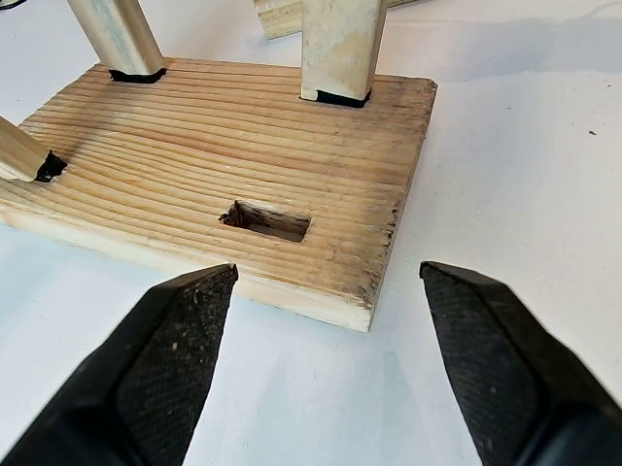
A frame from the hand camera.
Operator: In this picture, how far from the camera is the spot at pixel [192, 106] (inches)?
Robot: 7 inches
Operator: depth of the spot at pixel [545, 175]
In inches, please.
Robot: 7 inches
Operator: Depth reading at the spot at pixel [344, 176] (inches)?
Robot: 6 inches
Operator: Check: the spot at pixel [499, 67] nearer than 20 inches to camera?
Robot: yes
